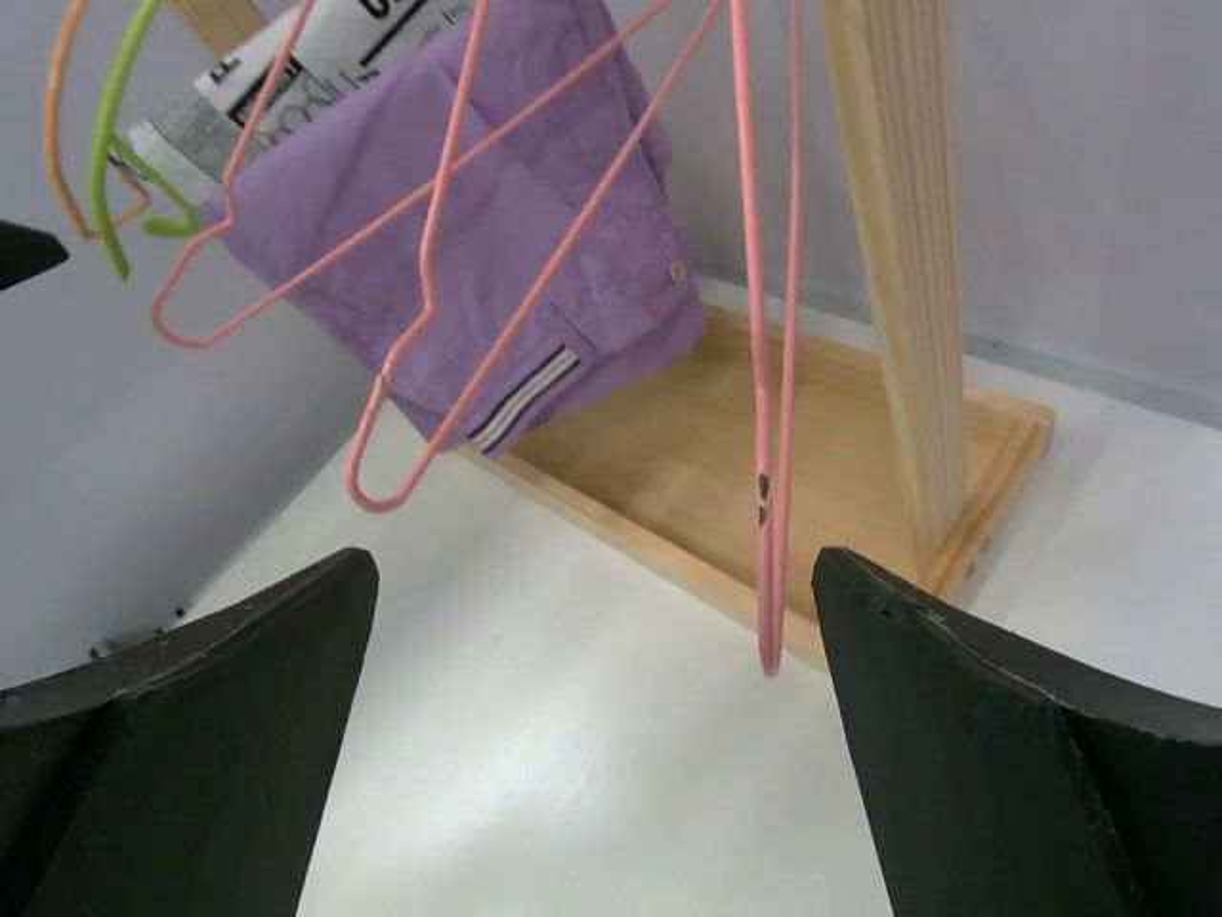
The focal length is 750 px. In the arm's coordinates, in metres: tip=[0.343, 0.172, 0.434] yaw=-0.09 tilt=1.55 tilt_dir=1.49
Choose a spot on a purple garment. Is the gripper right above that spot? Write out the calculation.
Purple garment: pixel (617, 316)
Where the gripper would land: (831, 893)
Offset right in the image ≈ -0.066 m
Offset up in the image ≈ 0.337 m
Image right, in the arm's axes = (cos(yaw), sin(yaw)) = (cos(-0.09), sin(-0.09)) = (0.996, -0.090)
Image up, in the arm's axes = (-sin(yaw), cos(yaw)) = (0.090, 0.996)
Move = offset right × image right + offset up × image up = -0.066 × (0.996, -0.090) + 0.337 × (0.090, 0.996) = (-0.035, 0.342) m
Goal = tip + move = (0.343, 0.172) + (-0.035, 0.342) = (0.308, 0.514) m
Distance to move = √((-0.035)² + 0.342²) = 0.344 m
Lined up (within 0.02 m)? 0.344 ≥ 0.02, so no
